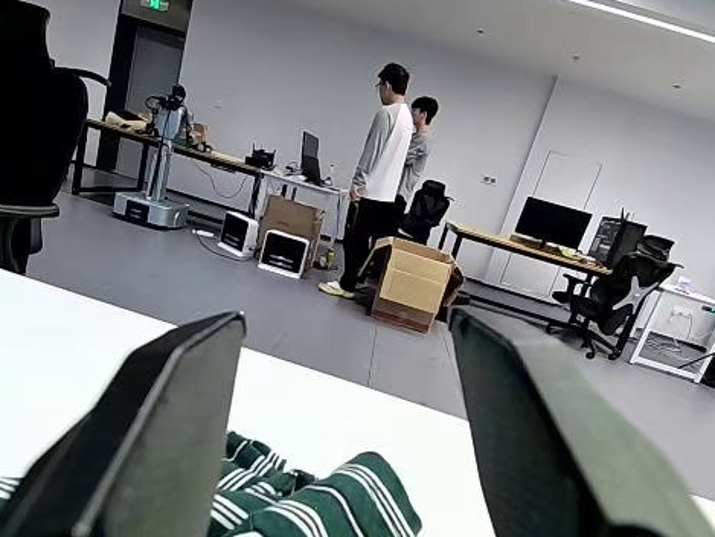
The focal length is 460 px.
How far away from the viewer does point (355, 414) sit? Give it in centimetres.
Approximately 40.0 centimetres

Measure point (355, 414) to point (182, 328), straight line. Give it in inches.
Approximately 13.3 inches

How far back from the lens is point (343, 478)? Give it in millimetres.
Approximately 263 millimetres

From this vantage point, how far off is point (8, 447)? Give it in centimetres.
Approximately 26.3 centimetres

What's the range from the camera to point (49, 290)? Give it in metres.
Approximately 0.453 metres

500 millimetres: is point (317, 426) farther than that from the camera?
No

